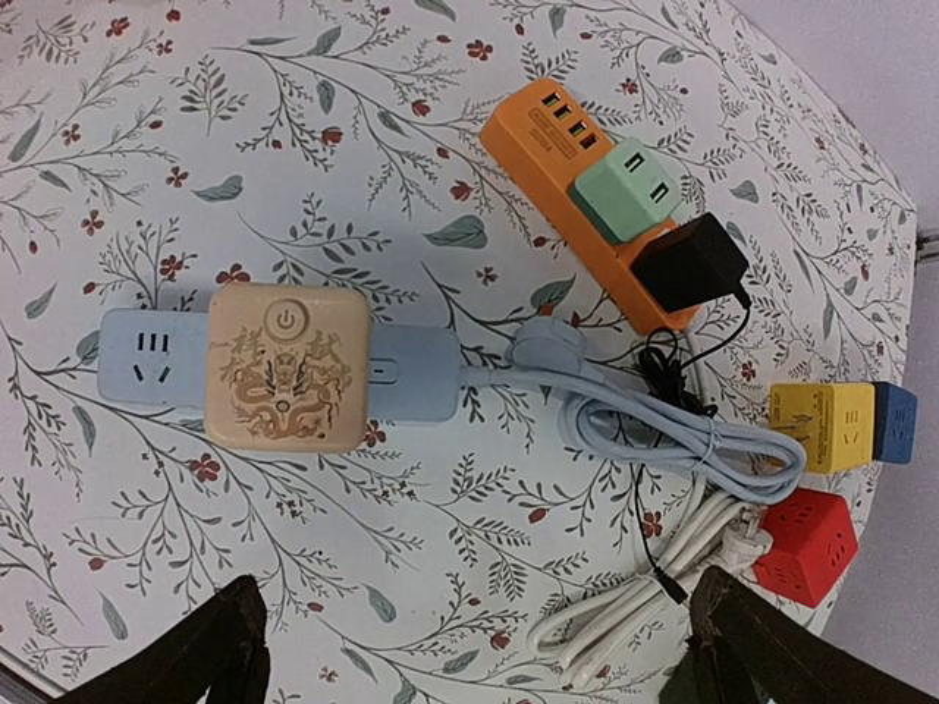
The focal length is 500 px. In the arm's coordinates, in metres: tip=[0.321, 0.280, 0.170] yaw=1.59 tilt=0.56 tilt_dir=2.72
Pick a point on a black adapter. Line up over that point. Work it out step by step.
Black adapter: at (693, 264)
Going straight down, the gripper lands at: (394, 477)
Offset right in the image: about 0.131 m
Offset up in the image: about 0.099 m
Image right, in the arm's axes = (cos(yaw), sin(yaw)) = (cos(1.59), sin(1.59)) = (-0.019, 1.000)
Image up, in the arm's axes = (-sin(yaw), cos(yaw)) = (-1.000, -0.019)
Move = offset right * image right + offset up * image up = 0.131 * (-0.019, 1.000) + 0.099 * (-1.000, -0.019) = (-0.101, 0.129) m
Target = tip + move = (0.321, 0.280) + (-0.101, 0.129) = (0.220, 0.409) m
Distance to move = sqrt((-0.101)^2 + 0.129^2) = 0.164 m
Lined up before moving (within 0.02 m)? 0.164 >= 0.02, so no
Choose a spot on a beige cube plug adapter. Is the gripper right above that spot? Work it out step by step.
Beige cube plug adapter: at (288, 345)
Going straight down, the gripper lands at: (394, 477)
Offset right in the image: about -0.043 m
Offset up in the image: about 0.060 m
Image right, in the arm's axes = (cos(yaw), sin(yaw)) = (cos(1.59), sin(1.59)) = (-0.019, 1.000)
Image up, in the arm's axes = (-sin(yaw), cos(yaw)) = (-1.000, -0.019)
Move = offset right * image right + offset up * image up = -0.043 * (-0.019, 1.000) + 0.060 * (-1.000, -0.019) = (-0.059, -0.044) m
Target = tip + move = (0.321, 0.280) + (-0.059, -0.044) = (0.262, 0.236) m
Distance to move = sqrt((-0.059)^2 + (-0.044)^2) = 0.074 m
Lined up (within 0.02 m)? 0.074 >= 0.02, so no
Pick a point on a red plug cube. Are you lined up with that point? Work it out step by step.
Red plug cube: at (810, 527)
Going straight down, the gripper lands at: (394, 477)
Offset right in the image: about 0.256 m
Offset up in the image: about -0.056 m
Image right, in the arm's axes = (cos(yaw), sin(yaw)) = (cos(1.59), sin(1.59)) = (-0.019, 1.000)
Image up, in the arm's axes = (-sin(yaw), cos(yaw)) = (-1.000, -0.019)
Move = offset right * image right + offset up * image up = 0.256 * (-0.019, 1.000) + (-0.056) * (-1.000, -0.019) = (0.051, 0.257) m
Target = tip + move = (0.321, 0.280) + (0.051, 0.257) = (0.372, 0.537) m
Distance to move = sqrt(0.051^2 + 0.257^2) = 0.262 m
Lined up (within 0.02 m)? 0.262 >= 0.02, so no
